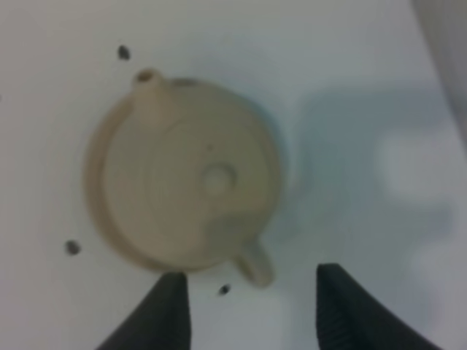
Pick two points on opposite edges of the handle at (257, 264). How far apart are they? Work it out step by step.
Real size: about 1.8 cm
Endpoints: (243, 273), (268, 257)
Size in the image = sqrt((268 - 243)^2 + (273 - 257)^2) = 30 px
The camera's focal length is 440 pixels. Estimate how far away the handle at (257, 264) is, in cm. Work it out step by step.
Depth = focal length * real size / size in the image = 440 * 1.8 / 30 = 26.4 cm
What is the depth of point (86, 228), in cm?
24.5
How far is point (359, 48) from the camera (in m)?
0.288
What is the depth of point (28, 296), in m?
0.236
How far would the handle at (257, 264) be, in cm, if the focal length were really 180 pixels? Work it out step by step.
Depth = focal length * real size / size in the image = 180 * 1.8 / 30 = 10.8 cm
